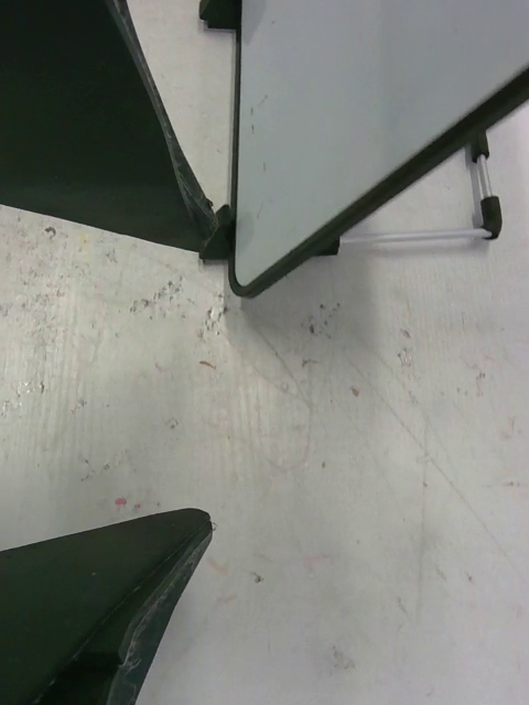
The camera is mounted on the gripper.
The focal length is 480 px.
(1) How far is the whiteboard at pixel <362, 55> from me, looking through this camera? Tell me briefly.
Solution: 176mm from the camera.
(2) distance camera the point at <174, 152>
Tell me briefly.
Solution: Around 105mm.
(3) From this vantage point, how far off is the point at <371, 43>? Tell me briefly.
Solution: Around 172mm.
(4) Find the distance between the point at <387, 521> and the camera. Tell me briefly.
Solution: 236mm.
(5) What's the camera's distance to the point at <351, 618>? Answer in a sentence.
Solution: It's about 221mm away.
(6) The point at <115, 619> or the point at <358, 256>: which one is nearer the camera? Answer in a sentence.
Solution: The point at <115, 619> sits closer.
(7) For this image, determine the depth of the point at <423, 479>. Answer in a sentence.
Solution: I'd say 245mm.
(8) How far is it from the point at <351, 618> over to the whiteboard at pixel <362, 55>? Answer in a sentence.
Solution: That's roughly 238mm.
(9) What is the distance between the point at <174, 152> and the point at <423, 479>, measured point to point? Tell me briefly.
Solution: About 205mm.
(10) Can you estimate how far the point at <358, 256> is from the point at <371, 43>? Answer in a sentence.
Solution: They're about 119mm apart.
